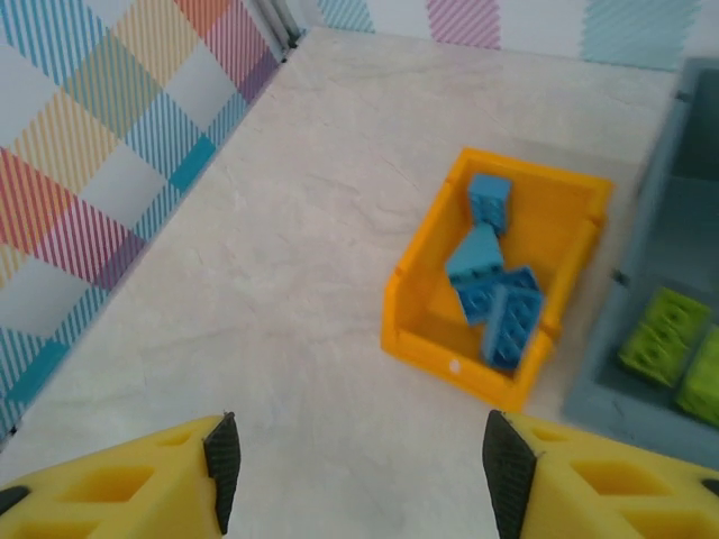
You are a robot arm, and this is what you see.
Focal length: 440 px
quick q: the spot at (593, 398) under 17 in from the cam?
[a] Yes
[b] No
[a] Yes
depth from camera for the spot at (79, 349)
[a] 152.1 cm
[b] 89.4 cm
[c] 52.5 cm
[c] 52.5 cm
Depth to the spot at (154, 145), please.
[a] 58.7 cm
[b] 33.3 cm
[a] 58.7 cm
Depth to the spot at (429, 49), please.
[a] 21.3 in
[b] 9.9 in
[a] 21.3 in
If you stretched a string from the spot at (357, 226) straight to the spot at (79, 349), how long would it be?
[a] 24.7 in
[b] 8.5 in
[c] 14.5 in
[c] 14.5 in
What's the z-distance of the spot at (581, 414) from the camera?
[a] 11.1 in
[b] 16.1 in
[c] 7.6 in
[a] 11.1 in
